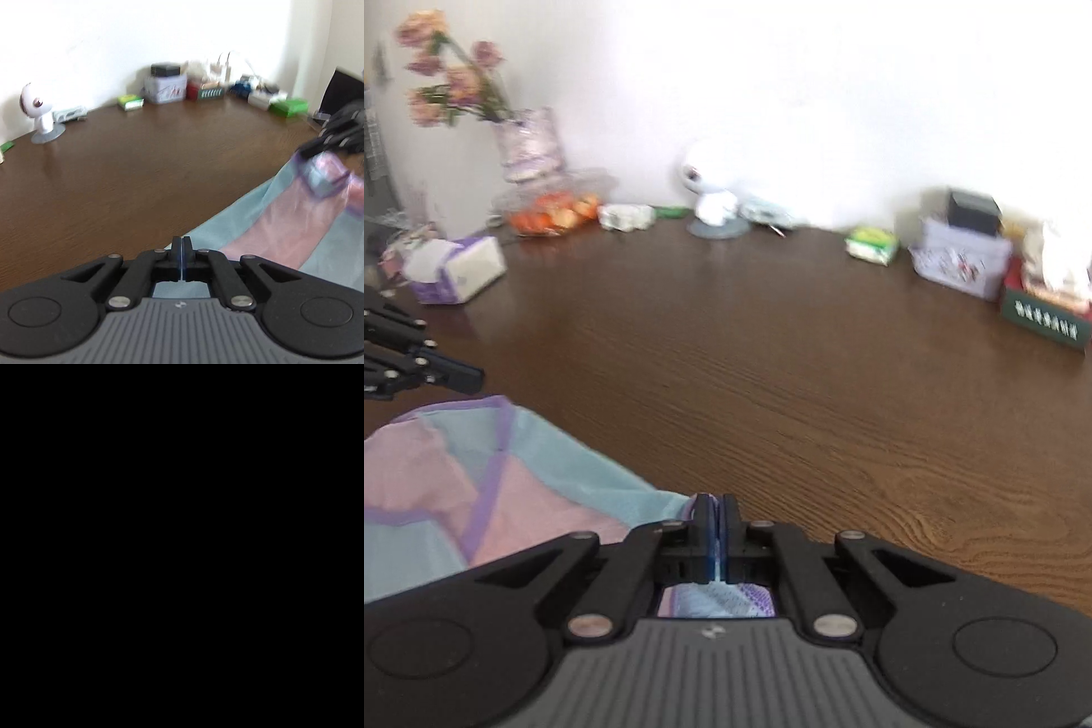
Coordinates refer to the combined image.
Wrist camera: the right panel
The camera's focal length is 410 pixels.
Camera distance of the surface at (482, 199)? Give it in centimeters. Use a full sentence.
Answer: Along the camera's viewing axis, the surface at (482, 199) is 123.9 cm out.
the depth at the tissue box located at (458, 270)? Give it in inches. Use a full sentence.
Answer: The camera sees the tissue box located at (458, 270) at a depth of 18.9 in.
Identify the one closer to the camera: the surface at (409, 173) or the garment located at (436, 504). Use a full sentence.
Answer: Of the surface at (409, 173) and the garment located at (436, 504), the lower depth value goes to the garment located at (436, 504).
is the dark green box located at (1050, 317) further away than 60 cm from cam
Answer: No.
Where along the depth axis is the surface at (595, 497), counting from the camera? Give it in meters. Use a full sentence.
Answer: From where the picture was taken, the surface at (595, 497) is about 0.226 m away.
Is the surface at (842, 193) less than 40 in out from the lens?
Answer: Yes.
